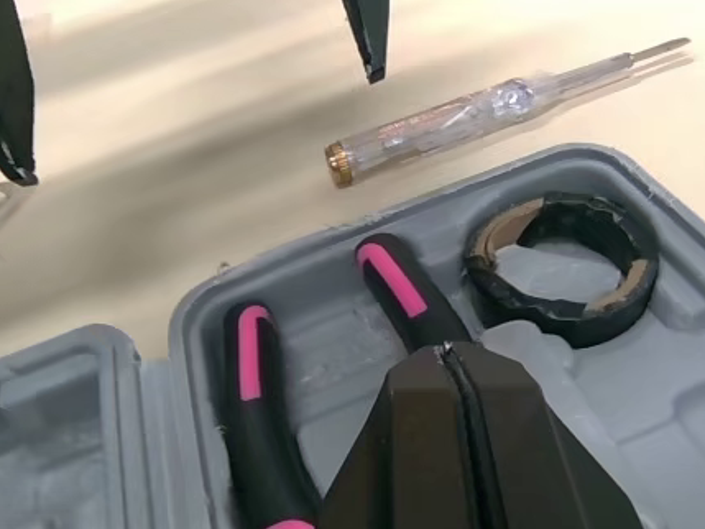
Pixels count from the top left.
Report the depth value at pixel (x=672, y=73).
23.0 centimetres or so.
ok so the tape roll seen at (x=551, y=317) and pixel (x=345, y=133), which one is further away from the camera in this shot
Pixel (x=345, y=133).
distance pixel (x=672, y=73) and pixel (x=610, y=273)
Roughly 11.8 centimetres.
